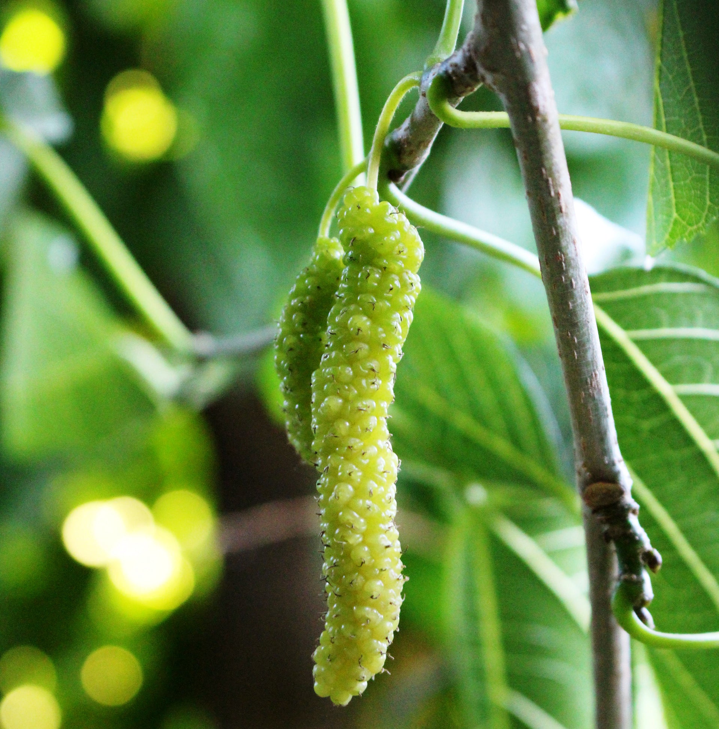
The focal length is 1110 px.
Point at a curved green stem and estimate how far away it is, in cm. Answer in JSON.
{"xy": [462, 232], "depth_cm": 18.9}
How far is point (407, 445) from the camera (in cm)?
26.7
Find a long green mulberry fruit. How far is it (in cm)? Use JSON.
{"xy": [363, 442], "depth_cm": 16.1}
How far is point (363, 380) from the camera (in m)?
0.162
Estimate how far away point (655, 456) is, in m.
0.196
